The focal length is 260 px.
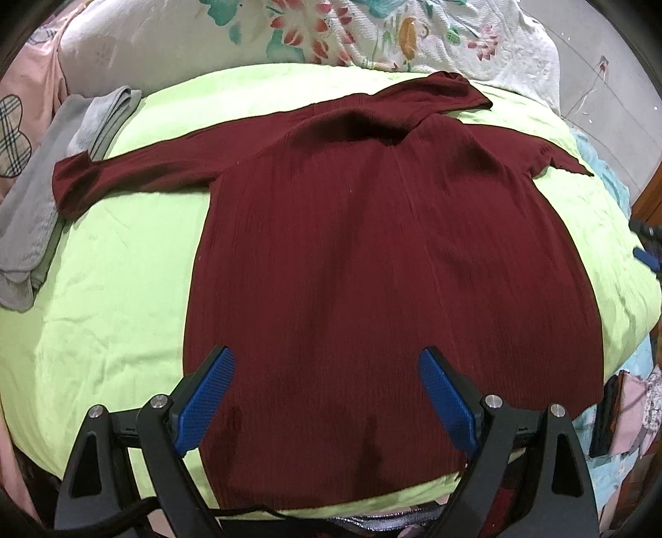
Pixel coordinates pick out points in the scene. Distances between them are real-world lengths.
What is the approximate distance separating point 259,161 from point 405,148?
0.619 ft

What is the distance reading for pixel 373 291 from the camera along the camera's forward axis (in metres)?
0.214

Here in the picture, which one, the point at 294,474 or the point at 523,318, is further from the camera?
the point at 523,318

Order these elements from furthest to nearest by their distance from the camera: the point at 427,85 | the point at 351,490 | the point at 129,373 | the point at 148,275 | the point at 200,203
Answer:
the point at 427,85
the point at 200,203
the point at 148,275
the point at 129,373
the point at 351,490

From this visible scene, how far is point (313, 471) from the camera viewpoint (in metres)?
0.149

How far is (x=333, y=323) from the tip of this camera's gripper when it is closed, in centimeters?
6.9

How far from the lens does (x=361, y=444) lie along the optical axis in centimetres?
15.9

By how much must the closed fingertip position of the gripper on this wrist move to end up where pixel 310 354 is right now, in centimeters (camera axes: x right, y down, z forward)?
(-1.2, 2.1, 5.5)

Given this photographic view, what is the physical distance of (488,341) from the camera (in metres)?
0.189

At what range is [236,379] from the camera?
0.562 ft

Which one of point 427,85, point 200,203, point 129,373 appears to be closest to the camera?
point 129,373

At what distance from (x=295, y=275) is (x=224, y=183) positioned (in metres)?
0.141

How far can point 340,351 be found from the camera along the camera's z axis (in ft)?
0.621

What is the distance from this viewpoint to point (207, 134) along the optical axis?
0.306 metres

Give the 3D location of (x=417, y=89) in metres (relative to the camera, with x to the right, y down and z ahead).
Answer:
(0.158, -0.332, 0.337)

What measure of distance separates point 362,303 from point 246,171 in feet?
0.634

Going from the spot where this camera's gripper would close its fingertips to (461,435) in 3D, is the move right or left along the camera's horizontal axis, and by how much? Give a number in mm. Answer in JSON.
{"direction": "right", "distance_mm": 45}

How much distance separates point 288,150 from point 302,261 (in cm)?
15.3

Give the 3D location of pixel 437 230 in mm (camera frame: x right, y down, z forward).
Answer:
(114, -50, 245)

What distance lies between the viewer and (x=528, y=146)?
32.9cm

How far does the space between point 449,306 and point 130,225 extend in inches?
14.57

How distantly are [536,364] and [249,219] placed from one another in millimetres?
309

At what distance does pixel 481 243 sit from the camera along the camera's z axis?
0.768 ft

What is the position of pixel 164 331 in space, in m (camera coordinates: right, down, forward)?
(-0.147, 0.047, 0.197)

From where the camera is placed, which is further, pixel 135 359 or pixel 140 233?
pixel 140 233

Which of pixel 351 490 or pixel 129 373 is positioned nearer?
pixel 351 490

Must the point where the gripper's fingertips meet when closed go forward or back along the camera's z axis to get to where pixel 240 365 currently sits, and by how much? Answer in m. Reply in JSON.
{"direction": "forward", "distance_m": 0.046}
